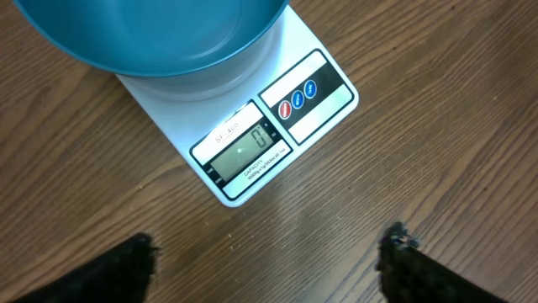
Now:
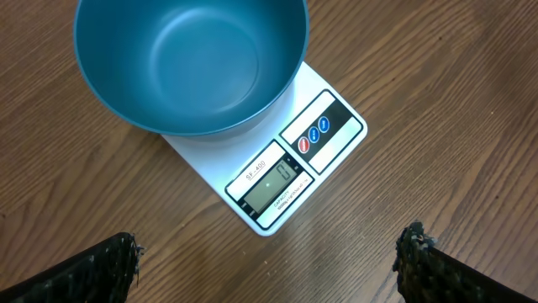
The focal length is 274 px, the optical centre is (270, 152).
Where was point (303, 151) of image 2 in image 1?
[284, 116]
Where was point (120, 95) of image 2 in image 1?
[62, 20]
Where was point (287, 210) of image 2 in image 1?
[259, 181]
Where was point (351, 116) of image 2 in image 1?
[342, 83]
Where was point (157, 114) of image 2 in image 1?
[113, 52]
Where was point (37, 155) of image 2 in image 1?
out of view
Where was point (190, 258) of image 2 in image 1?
[146, 224]
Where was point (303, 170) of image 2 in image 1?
[281, 138]
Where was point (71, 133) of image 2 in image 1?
[14, 68]
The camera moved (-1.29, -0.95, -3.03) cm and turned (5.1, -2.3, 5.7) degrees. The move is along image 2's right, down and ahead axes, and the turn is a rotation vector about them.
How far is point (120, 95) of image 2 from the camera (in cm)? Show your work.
Match in image 1: (62, 20)
Lens distortion: small
With the camera's turn undone = (62, 20) rotated by (-5.1, 2.3, -5.7) degrees = (75, 71)
Disparity in x = 75 - 120 = -45 px
Pixels from centre = 75 - 270 = -195 px
Depth = (focal length × move right - pixels from centre × move ahead) / disparity = (274 × (-1.29) - (-195) × (-3.03)) / (-45) = (-353.46 - 590.85) / (-45) = -944.31 / (-45) = 21.0 cm
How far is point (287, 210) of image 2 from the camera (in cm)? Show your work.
Match in image 1: (259, 181)
Lens distortion: small
With the camera's turn undone = (259, 181) rotated by (-5.1, 2.3, -5.7) degrees = (274, 206)
Disparity in x = 274 - 287 = -13 px
Pixels from centre = 274 - 270 = 4 px
Depth = (focal length × move right - pixels from centre × move ahead) / disparity = (274 × (-1.29) - 4 × (-3.03)) / (-13) = (-353.46 - (-12.12)) / (-13) = -341.34 / (-13) = 26.3 cm
